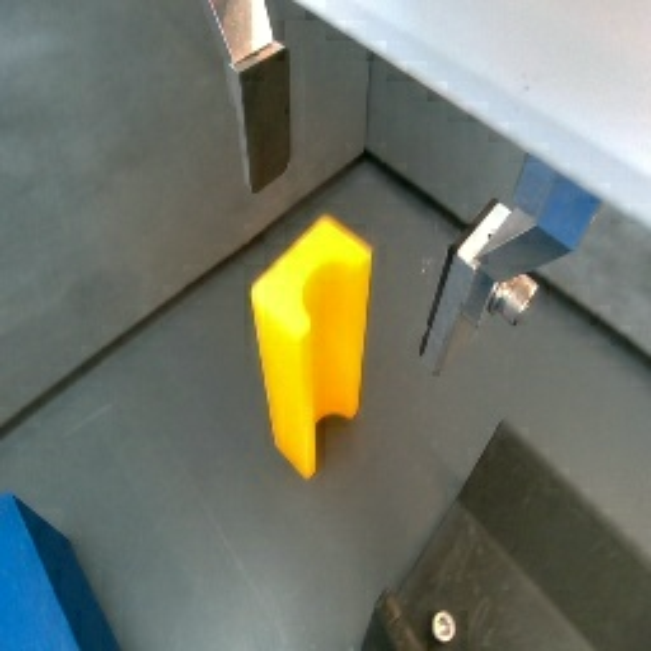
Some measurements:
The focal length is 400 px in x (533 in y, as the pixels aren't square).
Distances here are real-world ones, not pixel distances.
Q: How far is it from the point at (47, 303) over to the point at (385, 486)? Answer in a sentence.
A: The distance separating the point at (47, 303) and the point at (385, 486) is roughly 22.6 centimeters.
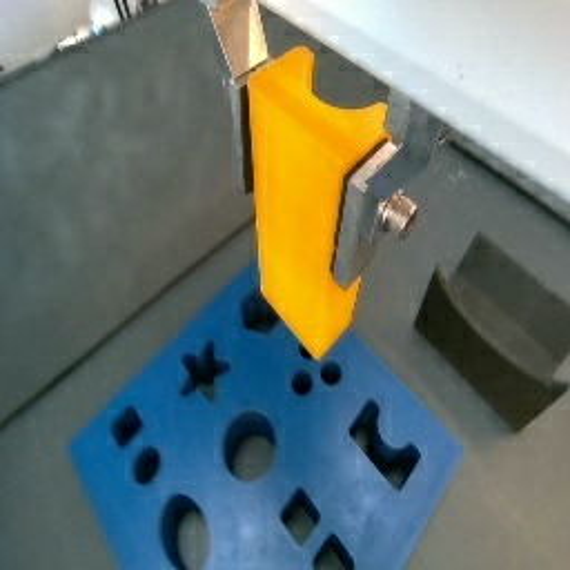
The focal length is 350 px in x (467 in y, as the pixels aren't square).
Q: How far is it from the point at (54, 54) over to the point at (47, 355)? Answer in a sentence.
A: The distance separating the point at (54, 54) and the point at (47, 355) is roughly 23.2 centimeters.
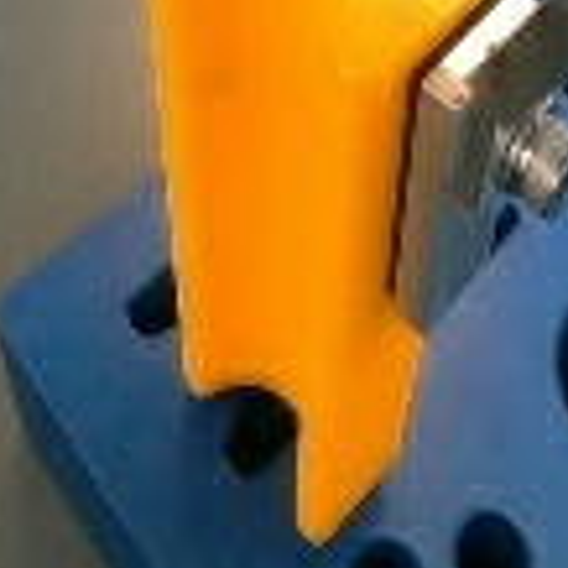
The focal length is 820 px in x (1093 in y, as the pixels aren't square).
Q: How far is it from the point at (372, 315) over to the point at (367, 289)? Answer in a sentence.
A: The distance separating the point at (372, 315) and the point at (367, 289) is roughly 0.7 centimeters.
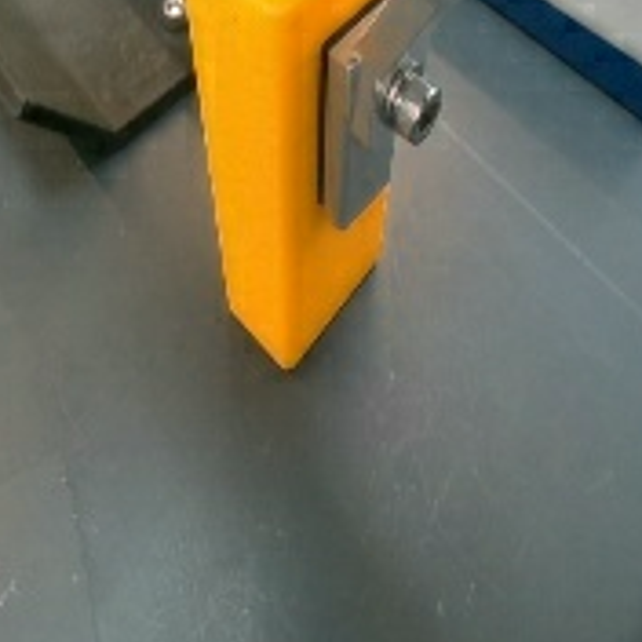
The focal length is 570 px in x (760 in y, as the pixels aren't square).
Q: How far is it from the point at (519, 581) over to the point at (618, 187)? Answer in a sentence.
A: The distance separating the point at (519, 581) and the point at (618, 187) is roughly 12.2 centimeters.
